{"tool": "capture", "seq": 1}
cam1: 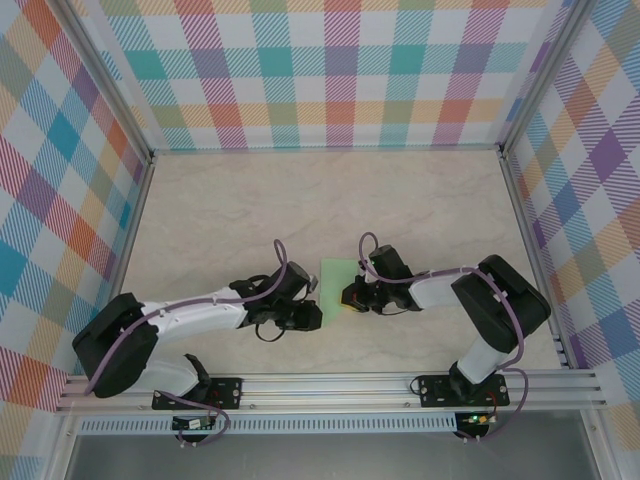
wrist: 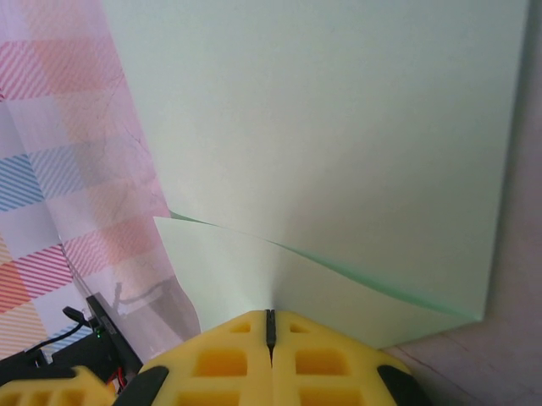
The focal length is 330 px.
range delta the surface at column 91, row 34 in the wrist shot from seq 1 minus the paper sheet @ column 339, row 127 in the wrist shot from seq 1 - 74 mm
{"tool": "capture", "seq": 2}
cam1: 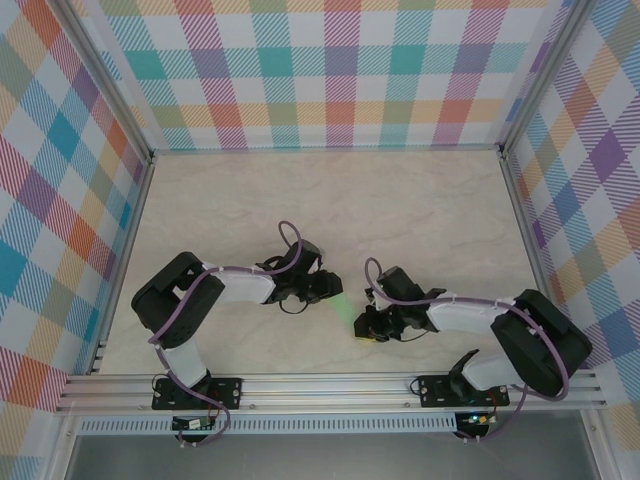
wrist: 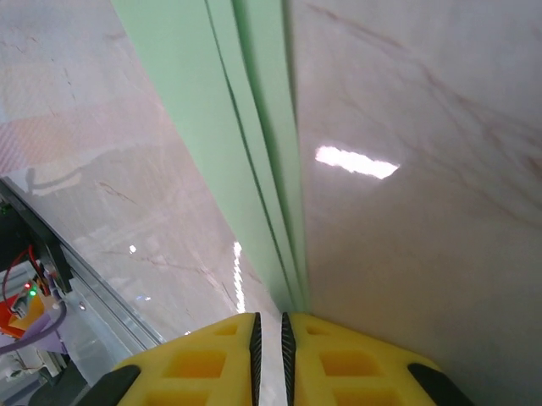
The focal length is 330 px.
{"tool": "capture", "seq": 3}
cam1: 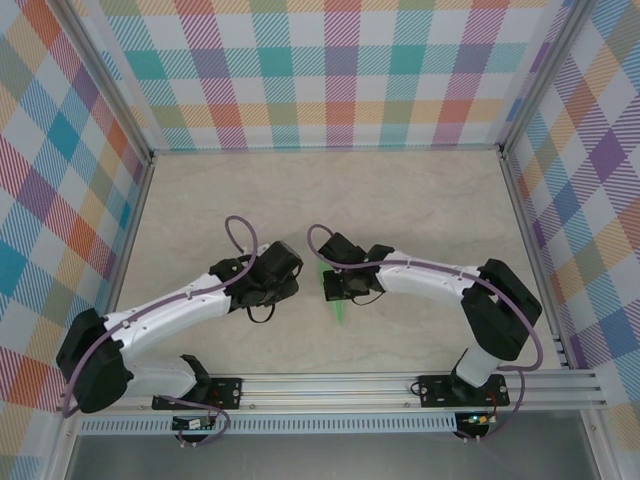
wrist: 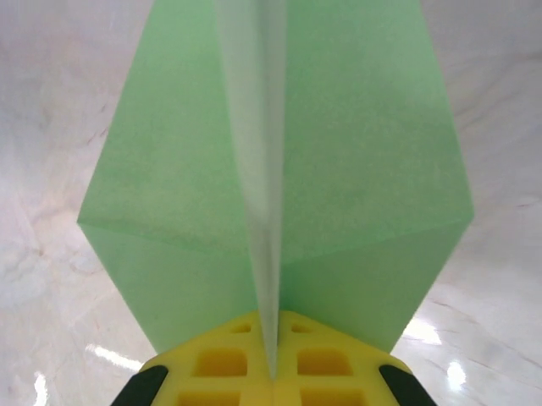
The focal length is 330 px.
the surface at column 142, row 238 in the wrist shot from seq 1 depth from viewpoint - 175 mm
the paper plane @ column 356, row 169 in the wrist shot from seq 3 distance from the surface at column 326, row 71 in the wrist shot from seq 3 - 31 mm
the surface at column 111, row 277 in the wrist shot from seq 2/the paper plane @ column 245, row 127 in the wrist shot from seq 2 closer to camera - The paper plane @ column 245, row 127 in the wrist shot from seq 2
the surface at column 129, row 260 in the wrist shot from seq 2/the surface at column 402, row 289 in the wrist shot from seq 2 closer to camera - The surface at column 402, row 289 in the wrist shot from seq 2
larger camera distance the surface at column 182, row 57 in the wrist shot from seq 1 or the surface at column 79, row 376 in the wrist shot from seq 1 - The surface at column 79, row 376 in the wrist shot from seq 1
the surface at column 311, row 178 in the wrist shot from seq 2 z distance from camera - 68 mm
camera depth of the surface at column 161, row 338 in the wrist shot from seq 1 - 224 mm
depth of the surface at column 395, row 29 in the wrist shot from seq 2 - 47 mm
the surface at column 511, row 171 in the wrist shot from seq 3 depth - 115 mm
